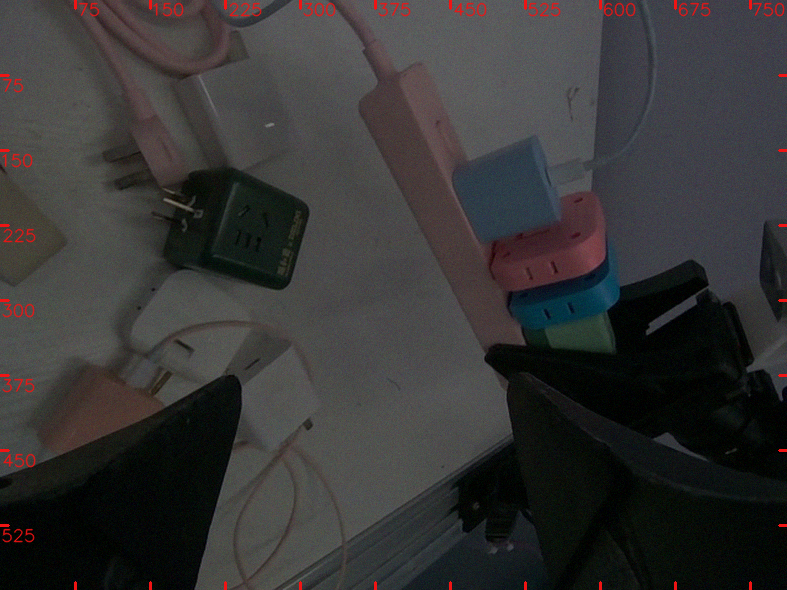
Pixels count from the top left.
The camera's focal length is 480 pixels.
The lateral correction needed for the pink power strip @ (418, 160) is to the right.
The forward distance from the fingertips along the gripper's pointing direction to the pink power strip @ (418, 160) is 13 centimeters.
